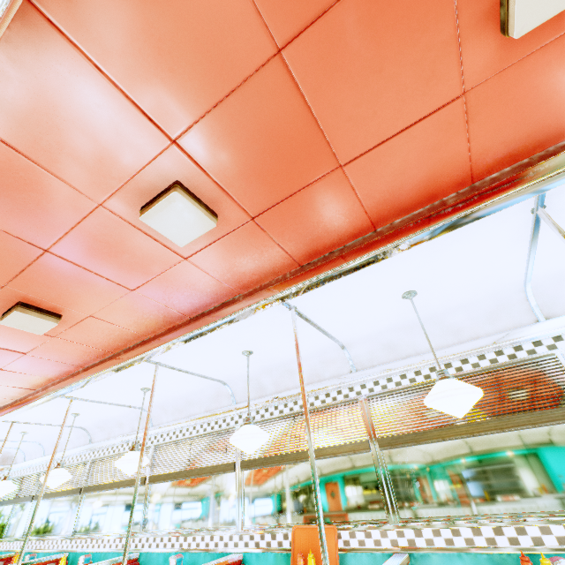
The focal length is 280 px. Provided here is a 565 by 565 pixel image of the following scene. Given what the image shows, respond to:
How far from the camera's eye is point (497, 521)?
8.00 ft

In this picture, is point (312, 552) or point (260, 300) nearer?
point (260, 300)

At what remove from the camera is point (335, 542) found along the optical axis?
2943 millimetres

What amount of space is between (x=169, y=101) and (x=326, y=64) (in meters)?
0.73

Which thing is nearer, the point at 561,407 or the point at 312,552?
the point at 561,407

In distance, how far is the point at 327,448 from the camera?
11.3 feet

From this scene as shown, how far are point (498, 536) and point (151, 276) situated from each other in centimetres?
366

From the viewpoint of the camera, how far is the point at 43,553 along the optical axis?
17.8ft

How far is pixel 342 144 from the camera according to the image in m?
1.57

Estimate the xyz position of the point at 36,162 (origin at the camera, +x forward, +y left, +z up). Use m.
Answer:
(1.50, 1.30, 0.63)

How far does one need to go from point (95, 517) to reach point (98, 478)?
66 cm

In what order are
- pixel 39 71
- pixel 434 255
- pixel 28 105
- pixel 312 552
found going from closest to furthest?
1. pixel 39 71
2. pixel 28 105
3. pixel 434 255
4. pixel 312 552

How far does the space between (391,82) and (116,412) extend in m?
6.39

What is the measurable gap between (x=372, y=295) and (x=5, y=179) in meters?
2.74

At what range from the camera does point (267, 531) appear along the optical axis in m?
3.40

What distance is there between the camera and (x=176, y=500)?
4367 mm

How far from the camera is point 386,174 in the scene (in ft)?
5.75

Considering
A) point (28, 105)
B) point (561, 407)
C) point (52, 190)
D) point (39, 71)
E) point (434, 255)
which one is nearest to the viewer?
point (39, 71)

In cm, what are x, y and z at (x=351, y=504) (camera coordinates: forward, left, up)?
(311, -76, -244)

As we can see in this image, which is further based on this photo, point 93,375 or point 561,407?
point 93,375

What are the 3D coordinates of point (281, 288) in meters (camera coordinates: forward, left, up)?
(2.38, 0.01, -0.05)

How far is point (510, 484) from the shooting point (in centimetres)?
253

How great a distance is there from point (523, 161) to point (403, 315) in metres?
1.76
